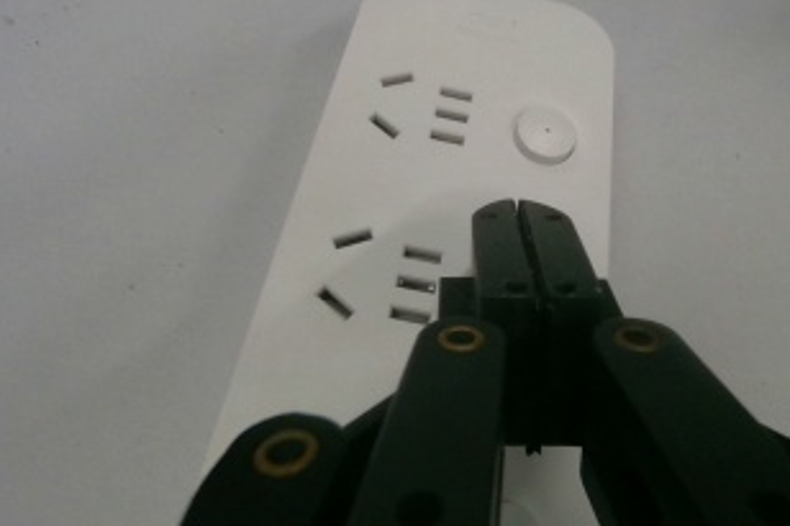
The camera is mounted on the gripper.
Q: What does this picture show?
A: A black robot gripper is held over a white power strip lying on a pale surface.
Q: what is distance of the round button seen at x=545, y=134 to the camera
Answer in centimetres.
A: About 12.7 cm
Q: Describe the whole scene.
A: A white power strip with rounded corners lies on a plain, light grey surface, with groups of empty socket slots and a round raised button on it. A black two-fingered gripper with brass-coloured rings at its joints reaches in from the bottom, its fingers closed together. The lighting is dim and the image is slightly blurry.
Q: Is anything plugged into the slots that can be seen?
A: No, they're empty.
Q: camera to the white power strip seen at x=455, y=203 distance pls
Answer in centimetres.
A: About 11.8 cm
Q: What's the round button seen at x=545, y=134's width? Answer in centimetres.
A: About 1.4 cm
